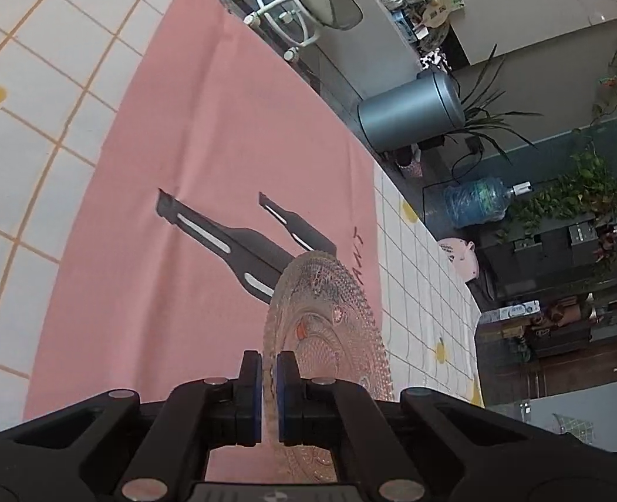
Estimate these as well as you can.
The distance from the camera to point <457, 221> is 2.660 m.
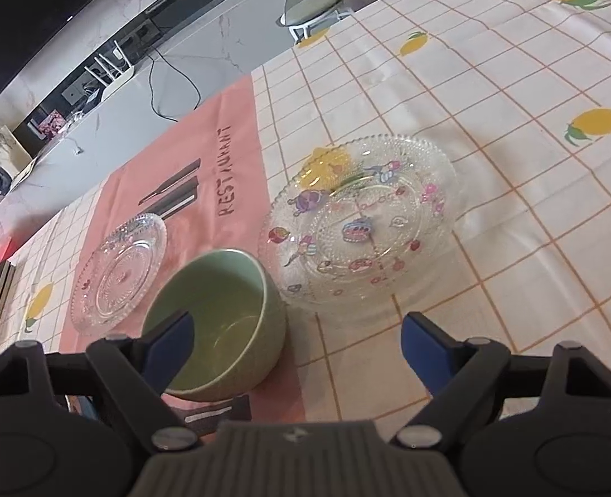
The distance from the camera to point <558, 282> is 0.190 m.
